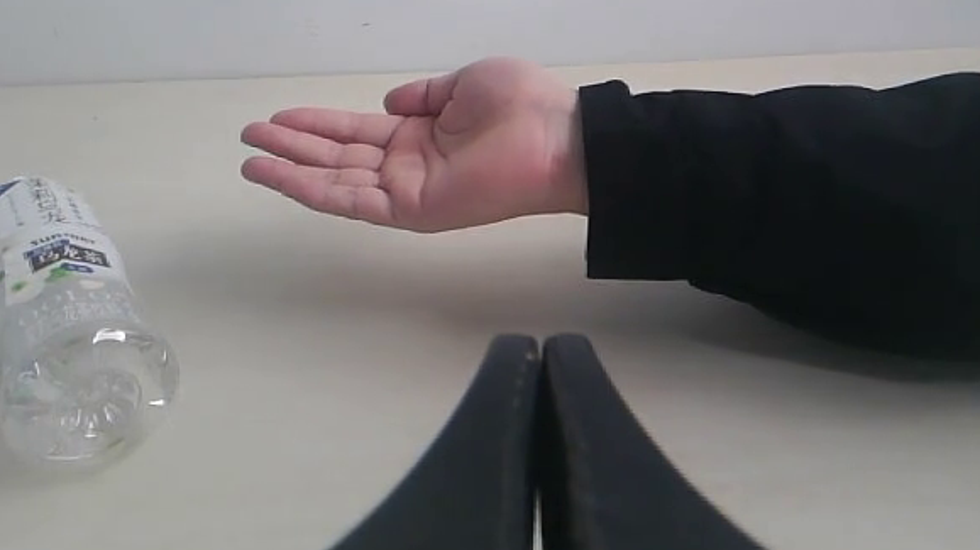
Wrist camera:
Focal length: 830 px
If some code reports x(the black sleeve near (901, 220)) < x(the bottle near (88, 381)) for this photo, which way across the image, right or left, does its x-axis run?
left

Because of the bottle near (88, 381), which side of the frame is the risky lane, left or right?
left

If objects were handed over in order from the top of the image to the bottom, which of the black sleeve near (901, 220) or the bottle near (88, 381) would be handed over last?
the bottle

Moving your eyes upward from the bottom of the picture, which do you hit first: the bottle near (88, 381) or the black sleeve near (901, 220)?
the bottle

